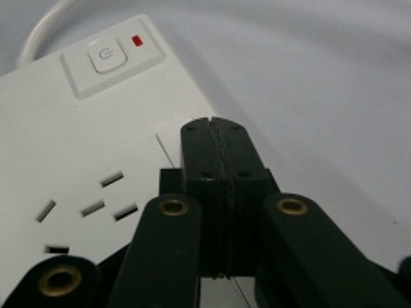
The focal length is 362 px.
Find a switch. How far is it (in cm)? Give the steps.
Position in the image: (106, 58)
Opposite edges: (91, 61), (121, 48)
Apparent size = sqrt((121 - 91)^2 + (61 - 48)^2) = 33 px
Actual size ≈ 1.3 cm
Depth = focal length * actual size / apparent size = 362 * 1.3 / 33 = 14.3 cm
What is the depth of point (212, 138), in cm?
9.2
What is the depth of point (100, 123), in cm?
13.0
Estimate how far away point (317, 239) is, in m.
0.06
